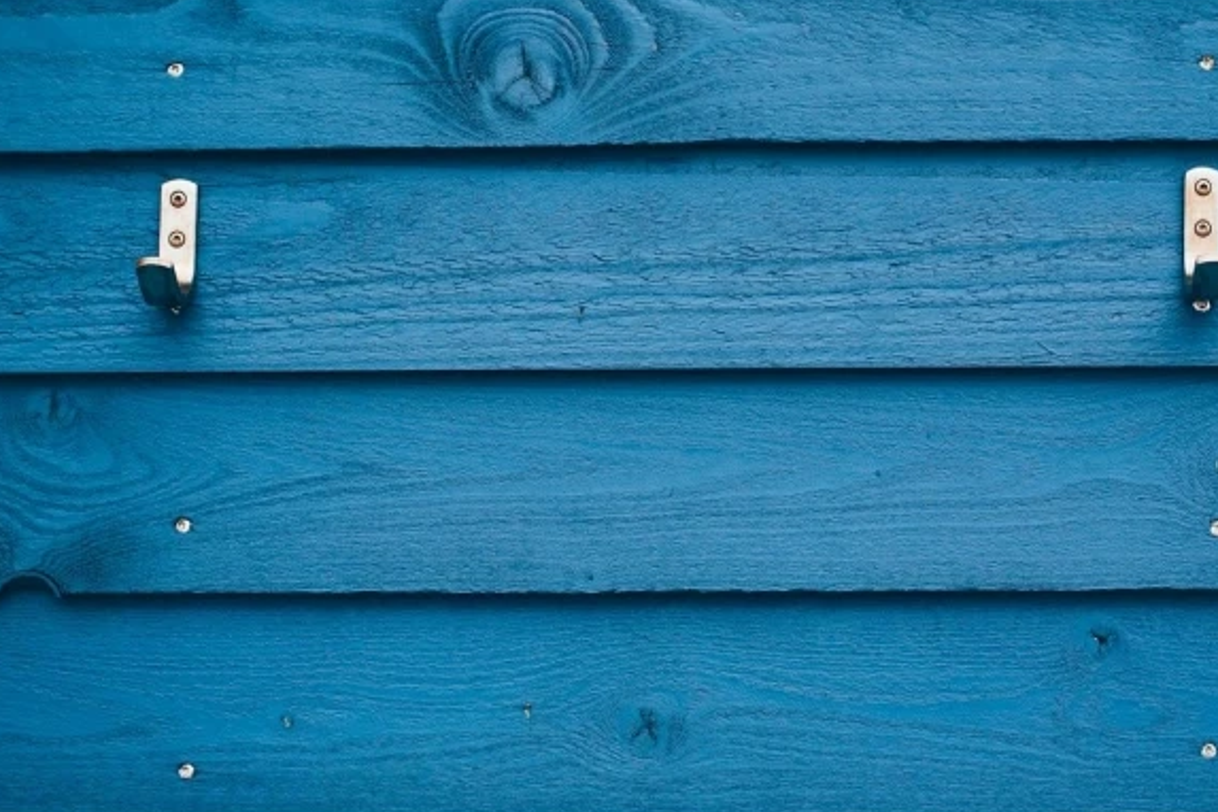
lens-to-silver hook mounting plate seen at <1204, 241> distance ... 73 cm
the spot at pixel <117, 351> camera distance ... 74 cm
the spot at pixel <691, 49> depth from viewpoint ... 75 cm
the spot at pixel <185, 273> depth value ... 74 cm
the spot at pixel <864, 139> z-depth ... 74 cm
